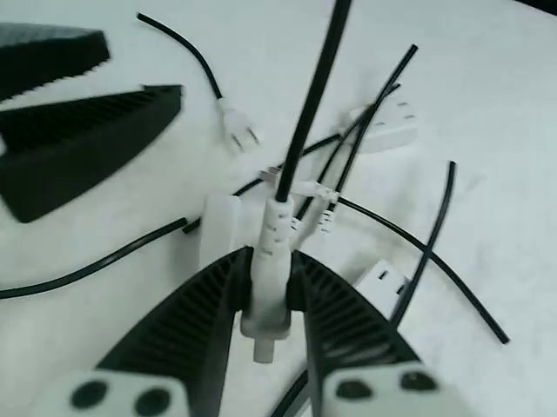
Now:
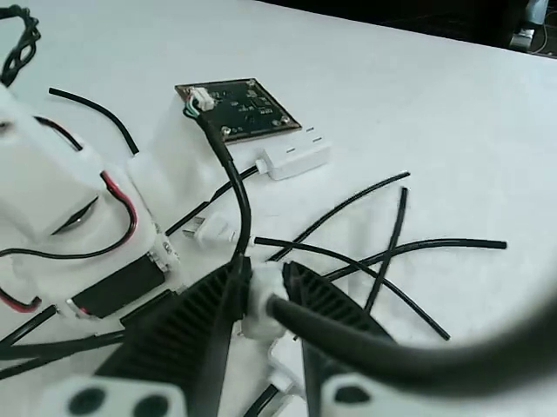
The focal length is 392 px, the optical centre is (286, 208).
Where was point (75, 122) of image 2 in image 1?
[160, 54]
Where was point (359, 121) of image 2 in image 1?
[451, 102]
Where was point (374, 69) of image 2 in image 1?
[477, 46]
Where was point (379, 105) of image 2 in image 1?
[475, 88]
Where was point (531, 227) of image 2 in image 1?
out of view
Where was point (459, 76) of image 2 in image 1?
out of view
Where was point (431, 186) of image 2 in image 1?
[517, 187]
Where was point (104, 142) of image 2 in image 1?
[188, 80]
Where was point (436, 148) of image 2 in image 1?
[530, 147]
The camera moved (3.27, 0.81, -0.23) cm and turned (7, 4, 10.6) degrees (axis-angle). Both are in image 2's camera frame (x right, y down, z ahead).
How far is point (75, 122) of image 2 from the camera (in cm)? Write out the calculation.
In image 1: (160, 54)
Lens distortion: small
Without the rotation = (160, 54) rotated by (-7, -4, -10.6) degrees = (112, 131)
Disparity in x = 112 − 75 = 37 px
Pixels from centre = 112 − 286 = -174 px
Depth = (focal length × move right − pixels from centre × move ahead) / disparity = (392 × 3.27 − (-174) × (-0.23)) / 37 = (1281.84 − 40.02) / 37 = 1241.82 / 37 = 33.6 cm
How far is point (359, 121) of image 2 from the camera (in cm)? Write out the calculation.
In image 1: (451, 102)
Lens distortion: small
Without the rotation = (451, 102) rotated by (-7, -4, -10.6) degrees = (399, 129)
Disparity in x = 399 − 359 = 40 px
Pixels from centre = 399 − 286 = 113 px
Depth = (focal length × move right − pixels from centre × move ahead) / disparity = (392 × 3.27 − 113 × (-0.23)) / 40 = (1281.84 − (-25.99)) / 40 = 1307.83 / 40 = 32.7 cm
